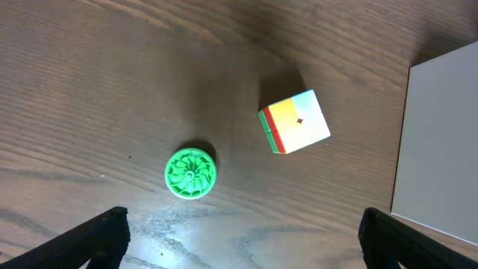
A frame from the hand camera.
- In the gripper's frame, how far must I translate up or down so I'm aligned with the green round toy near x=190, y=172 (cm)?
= 6.7 down
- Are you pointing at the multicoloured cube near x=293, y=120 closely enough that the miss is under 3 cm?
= no
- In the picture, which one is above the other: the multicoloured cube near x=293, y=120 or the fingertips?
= the multicoloured cube near x=293, y=120
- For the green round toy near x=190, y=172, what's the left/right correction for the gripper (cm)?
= 5.0 left
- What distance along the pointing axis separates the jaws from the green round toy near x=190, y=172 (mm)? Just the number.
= 129
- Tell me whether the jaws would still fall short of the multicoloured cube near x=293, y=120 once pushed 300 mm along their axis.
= no
